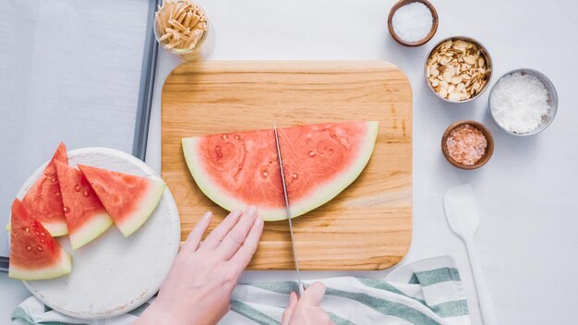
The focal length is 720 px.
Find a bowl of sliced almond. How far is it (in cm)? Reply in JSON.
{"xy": [458, 69], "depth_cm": 95.8}
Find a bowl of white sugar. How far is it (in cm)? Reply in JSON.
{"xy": [523, 102], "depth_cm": 95.7}
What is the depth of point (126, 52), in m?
0.977
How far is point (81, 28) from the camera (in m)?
0.977
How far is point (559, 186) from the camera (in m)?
1.001
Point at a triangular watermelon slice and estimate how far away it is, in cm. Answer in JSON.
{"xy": [48, 197], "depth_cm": 92.9}
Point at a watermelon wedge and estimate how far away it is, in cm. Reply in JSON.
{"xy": [259, 168], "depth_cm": 96.2}
